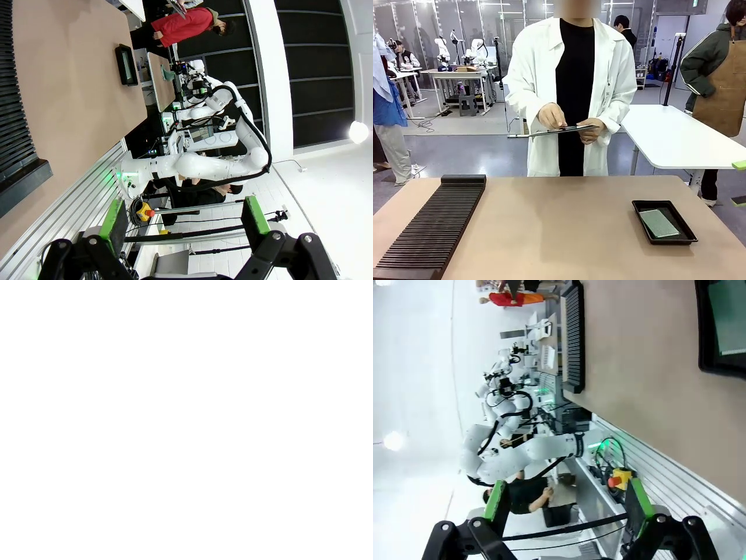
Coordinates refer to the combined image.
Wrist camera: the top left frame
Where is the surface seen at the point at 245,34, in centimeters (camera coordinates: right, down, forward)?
(134.6, -246.6, 421.7)

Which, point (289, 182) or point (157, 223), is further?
point (289, 182)

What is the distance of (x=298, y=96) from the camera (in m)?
4.548

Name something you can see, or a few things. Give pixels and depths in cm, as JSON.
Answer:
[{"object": "tray", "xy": [118, 58], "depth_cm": 80.6}]

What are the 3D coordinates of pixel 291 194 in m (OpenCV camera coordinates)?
(1.922, 0.946, 3.444)

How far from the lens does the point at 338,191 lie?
3.168 metres

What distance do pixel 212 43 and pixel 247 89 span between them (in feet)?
4.300

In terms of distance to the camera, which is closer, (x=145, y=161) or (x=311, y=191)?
(x=145, y=161)

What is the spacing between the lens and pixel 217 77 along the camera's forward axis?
4612 mm

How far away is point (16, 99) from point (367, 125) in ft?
20.559

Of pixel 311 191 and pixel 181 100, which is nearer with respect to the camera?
pixel 181 100

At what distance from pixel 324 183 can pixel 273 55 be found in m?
2.916

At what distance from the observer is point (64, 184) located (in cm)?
41.1

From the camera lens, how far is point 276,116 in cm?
456.2

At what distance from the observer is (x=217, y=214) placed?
11.850 ft

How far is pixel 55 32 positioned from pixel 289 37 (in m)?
5.091

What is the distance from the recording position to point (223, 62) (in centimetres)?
448.2

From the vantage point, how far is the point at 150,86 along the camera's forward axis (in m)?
2.166
